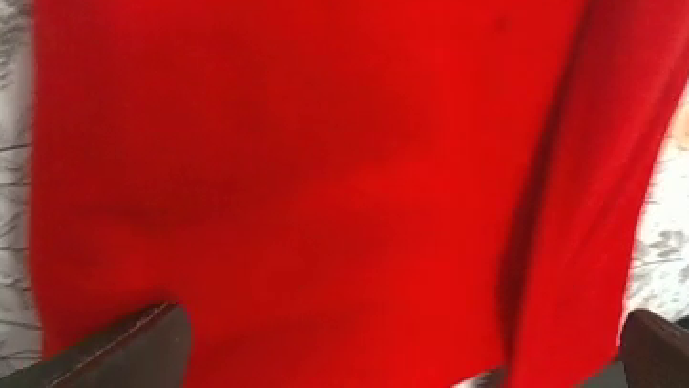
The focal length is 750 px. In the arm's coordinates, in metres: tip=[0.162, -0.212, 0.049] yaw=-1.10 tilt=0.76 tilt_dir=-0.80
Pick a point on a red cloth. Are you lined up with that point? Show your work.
Red cloth: pixel (371, 18)
Going straight down, the gripper lands at: (305, 246)
Gap right in the image ≈ 0.019 m
Gap up in the image ≈ 0.049 m
Image right, in the arm's axes = (cos(yaw), sin(yaw)) = (cos(-1.10), sin(-1.10)) = (0.454, -0.891)
Image up, in the arm's axes = (-sin(yaw), cos(yaw)) = (0.891, 0.454)
Move = gap right × image right + gap up × image up = 0.019 × (0.454, -0.891) + 0.049 × (0.891, 0.454) = (0.052, 0.005) m
Target = tip + move = (0.162, -0.212) + (0.052, 0.005) = (0.214, -0.207) m
Length of the move = √(0.052² + 0.005²) = 0.052 m
Lined up (within 0.02 m)? 0.052 ≥ 0.02, so no
